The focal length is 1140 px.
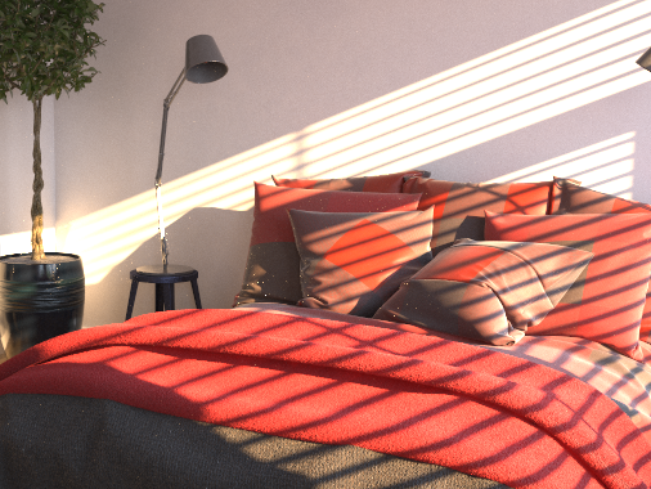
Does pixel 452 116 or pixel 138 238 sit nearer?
pixel 452 116

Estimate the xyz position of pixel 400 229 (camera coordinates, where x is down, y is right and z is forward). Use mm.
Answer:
(-60, 305, 4619)

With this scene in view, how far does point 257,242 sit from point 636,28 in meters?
1.80

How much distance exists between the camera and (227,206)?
5.71 m

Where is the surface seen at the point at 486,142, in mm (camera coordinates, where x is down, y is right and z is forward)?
(-453, 716, 5059)

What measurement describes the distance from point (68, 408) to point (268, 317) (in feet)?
2.40

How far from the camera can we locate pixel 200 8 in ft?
18.5

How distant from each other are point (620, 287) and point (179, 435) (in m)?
1.79

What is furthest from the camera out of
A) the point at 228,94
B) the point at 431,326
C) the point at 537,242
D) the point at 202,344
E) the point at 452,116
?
the point at 228,94

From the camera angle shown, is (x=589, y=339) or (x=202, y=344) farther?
(x=589, y=339)

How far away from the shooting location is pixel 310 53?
540 centimetres

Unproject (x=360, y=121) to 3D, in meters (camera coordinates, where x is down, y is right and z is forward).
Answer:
(-0.57, 0.16, 5.32)

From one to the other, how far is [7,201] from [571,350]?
3.19 meters

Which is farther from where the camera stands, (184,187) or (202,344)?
(184,187)

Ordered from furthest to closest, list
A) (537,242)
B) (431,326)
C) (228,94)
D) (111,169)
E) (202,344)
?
(111,169) > (228,94) > (537,242) > (431,326) > (202,344)

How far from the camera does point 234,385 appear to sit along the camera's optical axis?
333cm

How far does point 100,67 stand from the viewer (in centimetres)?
596

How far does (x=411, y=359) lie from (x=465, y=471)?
42 cm

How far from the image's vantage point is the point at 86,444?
3.28m

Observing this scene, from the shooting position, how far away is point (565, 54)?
15.9 ft

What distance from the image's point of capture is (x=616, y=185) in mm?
4823

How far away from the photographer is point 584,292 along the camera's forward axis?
163 inches

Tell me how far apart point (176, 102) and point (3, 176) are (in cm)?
97
